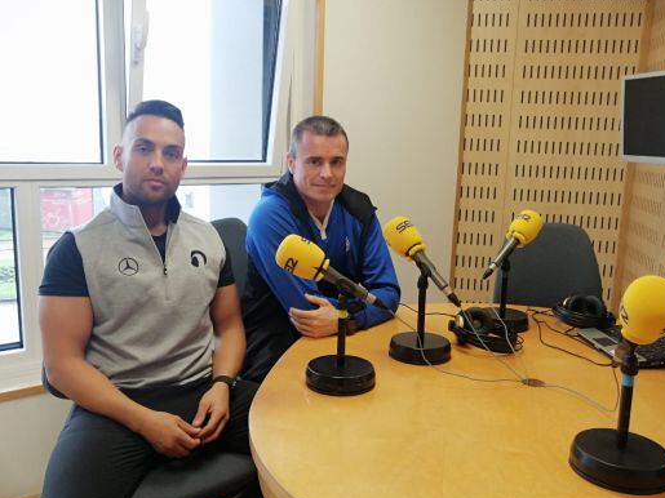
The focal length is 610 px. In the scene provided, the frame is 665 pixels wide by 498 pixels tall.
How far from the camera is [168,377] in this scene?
1830 mm

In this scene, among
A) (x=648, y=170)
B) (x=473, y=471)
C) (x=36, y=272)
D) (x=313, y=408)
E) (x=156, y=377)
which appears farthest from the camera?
(x=648, y=170)

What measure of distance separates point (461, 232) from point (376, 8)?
4.02 ft

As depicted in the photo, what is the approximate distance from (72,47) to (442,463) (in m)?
2.17

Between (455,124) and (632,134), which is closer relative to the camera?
(632,134)

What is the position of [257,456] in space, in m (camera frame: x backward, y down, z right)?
(-1.16, 0.40, -0.14)

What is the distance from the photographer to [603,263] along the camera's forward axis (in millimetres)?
3121

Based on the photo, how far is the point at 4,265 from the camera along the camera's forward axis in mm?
2406

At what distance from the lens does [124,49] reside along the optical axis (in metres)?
2.49

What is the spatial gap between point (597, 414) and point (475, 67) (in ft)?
7.31

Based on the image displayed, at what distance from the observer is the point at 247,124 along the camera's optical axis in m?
3.06

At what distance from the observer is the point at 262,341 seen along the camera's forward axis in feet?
6.81

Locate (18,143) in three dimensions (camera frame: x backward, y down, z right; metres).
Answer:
(-2.39, -0.41, -1.21)

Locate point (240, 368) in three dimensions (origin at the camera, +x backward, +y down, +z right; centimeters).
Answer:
(-201, 39, -30)

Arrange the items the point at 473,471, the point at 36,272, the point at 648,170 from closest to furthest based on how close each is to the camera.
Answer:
1. the point at 473,471
2. the point at 36,272
3. the point at 648,170

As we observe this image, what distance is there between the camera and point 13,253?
93.8 inches

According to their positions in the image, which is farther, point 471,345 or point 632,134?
point 632,134

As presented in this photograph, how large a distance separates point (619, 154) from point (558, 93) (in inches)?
16.9

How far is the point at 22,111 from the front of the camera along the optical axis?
240cm

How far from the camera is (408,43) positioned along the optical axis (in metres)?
3.10

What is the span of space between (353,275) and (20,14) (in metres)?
1.59

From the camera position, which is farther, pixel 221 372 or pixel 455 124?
pixel 455 124

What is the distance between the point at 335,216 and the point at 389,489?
1.30 meters
